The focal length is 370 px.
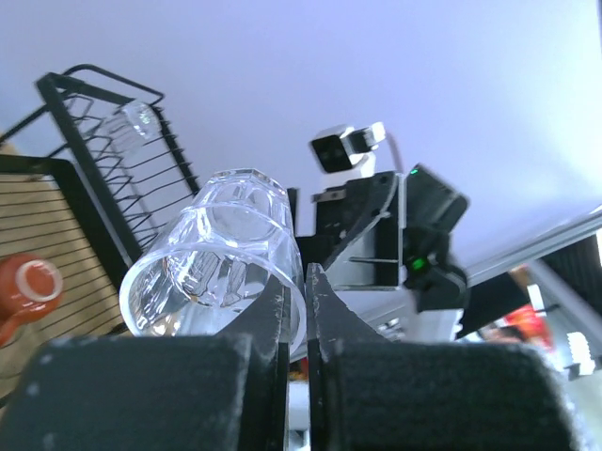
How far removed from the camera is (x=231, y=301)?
0.482 ft

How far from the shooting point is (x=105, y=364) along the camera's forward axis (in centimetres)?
3.3

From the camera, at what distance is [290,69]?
605mm

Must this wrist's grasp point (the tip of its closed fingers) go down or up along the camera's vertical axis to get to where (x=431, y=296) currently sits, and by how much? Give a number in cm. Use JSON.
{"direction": "down", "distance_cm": 6.2}

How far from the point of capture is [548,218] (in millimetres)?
779

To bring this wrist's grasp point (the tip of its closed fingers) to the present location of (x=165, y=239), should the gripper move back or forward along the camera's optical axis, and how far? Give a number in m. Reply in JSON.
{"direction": "back", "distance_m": 0.031}

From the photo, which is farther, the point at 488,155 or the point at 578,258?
the point at 578,258

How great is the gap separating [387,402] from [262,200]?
0.12 m

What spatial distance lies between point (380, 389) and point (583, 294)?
466.3cm

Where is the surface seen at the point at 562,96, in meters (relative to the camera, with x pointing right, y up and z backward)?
(0.465, 0.237, -0.653)

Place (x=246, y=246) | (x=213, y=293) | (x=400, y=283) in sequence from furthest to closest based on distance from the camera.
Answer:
1. (x=400, y=283)
2. (x=213, y=293)
3. (x=246, y=246)

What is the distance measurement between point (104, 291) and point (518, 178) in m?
0.80

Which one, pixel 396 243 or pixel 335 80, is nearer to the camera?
pixel 396 243

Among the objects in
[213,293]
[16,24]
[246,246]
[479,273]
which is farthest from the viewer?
[479,273]

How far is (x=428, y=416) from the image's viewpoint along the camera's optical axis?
1.18 inches

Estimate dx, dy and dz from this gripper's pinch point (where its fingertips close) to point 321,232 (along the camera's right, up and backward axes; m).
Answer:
(0.019, 0.013, -0.222)

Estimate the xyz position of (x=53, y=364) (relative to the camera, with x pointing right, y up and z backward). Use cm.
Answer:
(-2.3, -1.2, -3.3)

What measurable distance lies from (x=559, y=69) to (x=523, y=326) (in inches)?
151.50

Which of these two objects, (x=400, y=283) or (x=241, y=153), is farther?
(x=241, y=153)

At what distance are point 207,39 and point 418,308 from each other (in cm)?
51.2

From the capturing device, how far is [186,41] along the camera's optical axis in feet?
1.91

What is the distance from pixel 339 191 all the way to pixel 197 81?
387mm

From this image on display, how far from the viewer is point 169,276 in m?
0.14

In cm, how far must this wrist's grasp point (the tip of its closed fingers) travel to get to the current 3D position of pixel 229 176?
5.3

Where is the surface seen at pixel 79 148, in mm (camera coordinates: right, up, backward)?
(-217, 77, -352)

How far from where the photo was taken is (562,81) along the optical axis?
2.099ft

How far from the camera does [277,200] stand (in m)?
0.16
